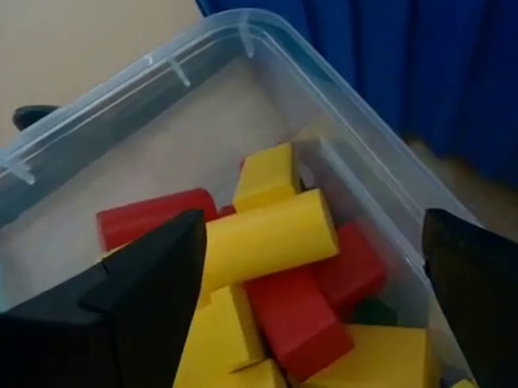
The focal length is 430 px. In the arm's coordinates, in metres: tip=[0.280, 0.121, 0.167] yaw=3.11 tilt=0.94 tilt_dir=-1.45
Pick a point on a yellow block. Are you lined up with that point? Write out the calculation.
Yellow block: at (268, 185)
Spot straight below the gripper: (350, 316)
Error right in the picture ≈ -0.032 m
Error up in the picture ≈ 0.053 m
Picture right, in the arm's axes = (cos(yaw), sin(yaw)) = (cos(3.11), sin(3.11)) = (-1.000, 0.032)
Picture up, in the arm's axes = (-sin(yaw), cos(yaw)) = (-0.032, -1.000)
Move = error right × picture right + error up × picture up = -0.032 × (-1.000, 0.032) + 0.053 × (-0.032, -1.000) = (0.030, -0.054) m
New position = tip + move = (0.280, 0.121) + (0.030, -0.054) = (0.310, 0.067) m
Distance to move = √(0.030² + (-0.054)²) = 0.062 m
Lined up (within 0.02 m)? 0.062 ≥ 0.02, so no
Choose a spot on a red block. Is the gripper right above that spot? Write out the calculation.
Red block: at (306, 333)
Spot straight below the gripper: (350, 316)
Error right in the picture ≈ -0.018 m
Error up in the picture ≈ -0.011 m
Picture right, in the arm's axes = (cos(yaw), sin(yaw)) = (cos(3.11), sin(3.11)) = (-1.000, 0.032)
Picture up, in the arm's axes = (-sin(yaw), cos(yaw)) = (-0.032, -1.000)
Move = error right × picture right + error up × picture up = -0.018 × (-1.000, 0.032) + (-0.011) × (-0.032, -1.000) = (0.018, 0.010) m
New position = tip + move = (0.280, 0.121) + (0.018, 0.010) = (0.298, 0.131) m
Distance to move = √(0.018² + 0.010²) = 0.021 m
Lined up (within 0.02 m)? 0.021 ≥ 0.02, so no
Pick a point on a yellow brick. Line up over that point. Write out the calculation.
Yellow brick: at (390, 361)
Spot straight below the gripper: (350, 316)
Error right in the picture ≈ 0.015 m
Error up in the picture ≈ -0.021 m
Picture right, in the arm's axes = (cos(yaw), sin(yaw)) = (cos(3.11), sin(3.11)) = (-1.000, 0.032)
Picture up, in the arm's axes = (-sin(yaw), cos(yaw)) = (-0.032, -1.000)
Move = error right × picture right + error up × picture up = 0.015 × (-1.000, 0.032) + (-0.021) × (-0.032, -1.000) = (-0.014, 0.021) m
New position = tip + move = (0.280, 0.121) + (-0.014, 0.021) = (0.266, 0.142) m
Distance to move = √((-0.014)² + 0.021²) = 0.025 m
Lined up already (within 0.02 m)? 0.025 ≥ 0.02, so no
